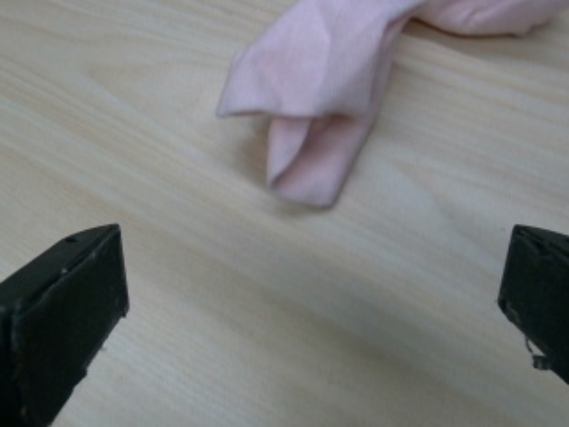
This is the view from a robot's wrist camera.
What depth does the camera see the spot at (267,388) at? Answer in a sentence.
The camera sees the spot at (267,388) at a depth of 5.6 inches.
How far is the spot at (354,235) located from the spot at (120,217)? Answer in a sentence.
The distance from the spot at (354,235) to the spot at (120,217) is 4.0 inches.
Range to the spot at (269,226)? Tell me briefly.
The camera depth at the spot at (269,226) is 6.3 inches.
